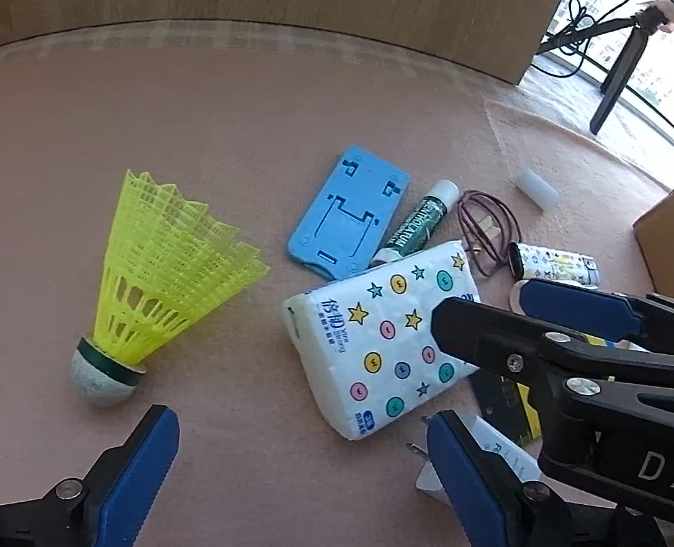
The point at (369, 373) — depth? Write numbers in words.
=> thirteen centimetres
The point at (331, 236) — depth? Write numbers in words.
=> seventeen centimetres
The point at (419, 288) — depth? Write numbers in words.
=> fourteen centimetres
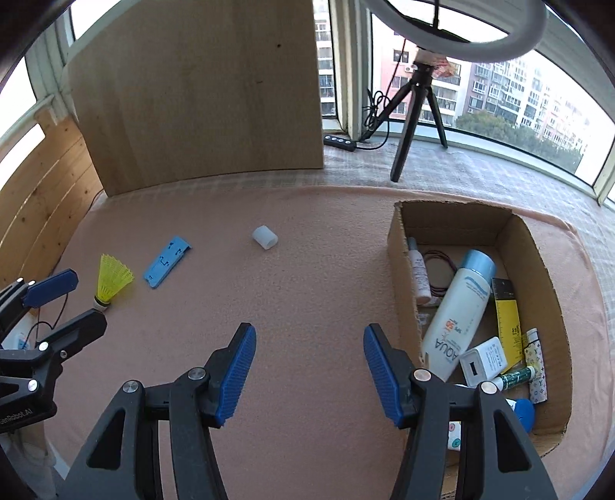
The point at (238, 313) — depth? Write numbers in words.
=> twenty-four centimetres
The point at (157, 208) — depth? Write numbers in words.
=> thirty-six centimetres
The point at (202, 120) — depth? Write numbers in words.
=> thirty-one centimetres
